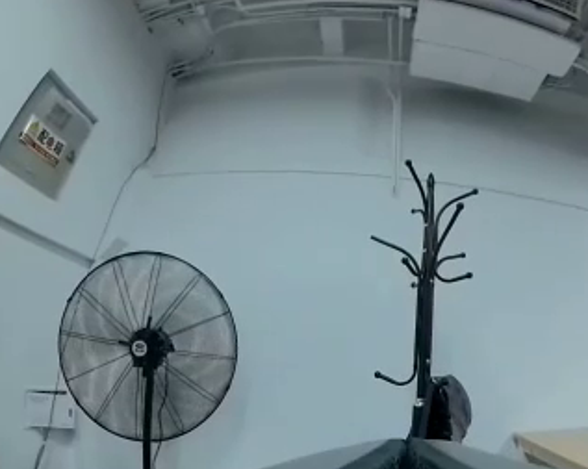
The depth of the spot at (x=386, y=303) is 137.0 centimeters.
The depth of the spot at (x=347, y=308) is 141.3 centimeters.
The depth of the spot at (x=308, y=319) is 144.5 centimeters.
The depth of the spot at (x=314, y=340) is 139.3 centimeters.
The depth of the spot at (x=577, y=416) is 76.4 centimeters.
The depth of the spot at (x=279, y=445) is 121.7 centimeters.
